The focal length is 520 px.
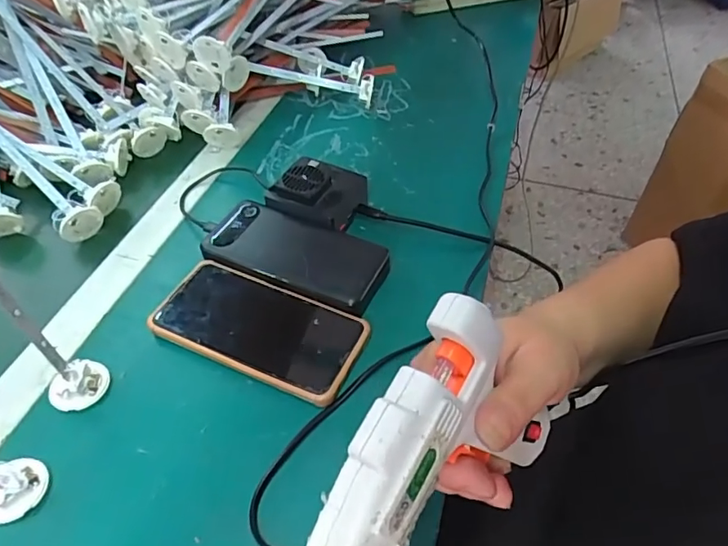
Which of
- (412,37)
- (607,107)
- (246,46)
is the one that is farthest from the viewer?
(607,107)

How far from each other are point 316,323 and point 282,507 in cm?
14.0

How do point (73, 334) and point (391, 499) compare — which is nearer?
point (391, 499)

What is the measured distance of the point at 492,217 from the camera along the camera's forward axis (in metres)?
0.511

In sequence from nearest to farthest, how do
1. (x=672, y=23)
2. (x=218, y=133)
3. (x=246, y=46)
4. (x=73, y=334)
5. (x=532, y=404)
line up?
(x=532, y=404)
(x=73, y=334)
(x=218, y=133)
(x=246, y=46)
(x=672, y=23)

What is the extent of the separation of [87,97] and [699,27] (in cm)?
249.7

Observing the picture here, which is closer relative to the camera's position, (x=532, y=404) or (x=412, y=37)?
(x=532, y=404)

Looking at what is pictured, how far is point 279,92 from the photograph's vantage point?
2.150ft

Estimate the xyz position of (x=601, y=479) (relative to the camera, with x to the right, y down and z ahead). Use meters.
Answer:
(0.220, 0.191, 0.459)

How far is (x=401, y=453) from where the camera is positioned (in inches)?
7.22

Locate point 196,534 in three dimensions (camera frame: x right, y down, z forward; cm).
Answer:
(-10.4, 16.3, 33.4)

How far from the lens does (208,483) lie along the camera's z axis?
35.8cm

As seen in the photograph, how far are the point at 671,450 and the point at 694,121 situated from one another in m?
0.869

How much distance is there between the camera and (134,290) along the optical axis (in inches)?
18.30

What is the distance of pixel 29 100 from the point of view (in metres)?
0.579

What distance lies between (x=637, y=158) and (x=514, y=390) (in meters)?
1.762

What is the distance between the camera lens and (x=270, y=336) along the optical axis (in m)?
0.420

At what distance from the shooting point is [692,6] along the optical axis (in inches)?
86.29

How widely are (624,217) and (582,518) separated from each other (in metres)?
1.252

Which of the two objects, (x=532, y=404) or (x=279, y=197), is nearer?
(x=532, y=404)

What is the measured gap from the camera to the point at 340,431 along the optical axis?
368 mm

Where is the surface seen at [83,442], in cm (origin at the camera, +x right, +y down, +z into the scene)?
(-19.1, 11.7, 37.5)

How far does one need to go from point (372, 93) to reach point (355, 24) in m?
0.117
